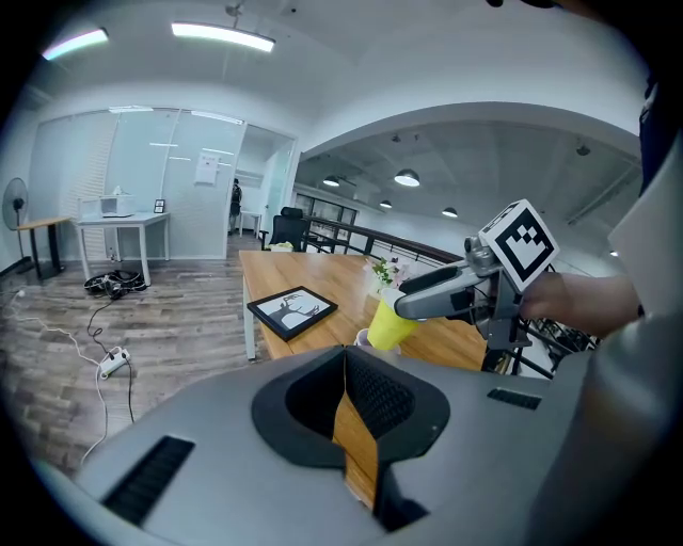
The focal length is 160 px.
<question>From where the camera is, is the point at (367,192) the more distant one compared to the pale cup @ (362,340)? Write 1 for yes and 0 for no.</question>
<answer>1</answer>
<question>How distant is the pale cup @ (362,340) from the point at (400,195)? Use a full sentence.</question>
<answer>Taking depth into account, the point at (400,195) and the pale cup @ (362,340) are 6.38 m apart.</answer>
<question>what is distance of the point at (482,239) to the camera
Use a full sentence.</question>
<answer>The distance between the lens and the point at (482,239) is 0.15 m.</answer>
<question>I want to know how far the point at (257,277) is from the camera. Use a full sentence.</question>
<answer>The range from the camera to the point at (257,277) is 0.55 m.</answer>
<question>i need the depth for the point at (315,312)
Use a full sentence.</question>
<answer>Along the camera's viewing axis, the point at (315,312) is 0.43 m out.</answer>
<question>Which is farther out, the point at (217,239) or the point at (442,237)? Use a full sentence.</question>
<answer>Of the point at (217,239) and the point at (442,237), the camera is farther from the point at (442,237).</answer>
